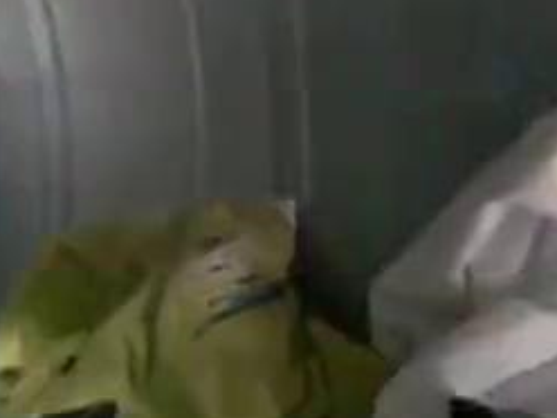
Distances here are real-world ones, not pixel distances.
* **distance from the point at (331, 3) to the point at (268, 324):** 150 mm.
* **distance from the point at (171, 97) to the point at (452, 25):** 170 mm.
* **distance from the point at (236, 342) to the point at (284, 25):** 155 mm.
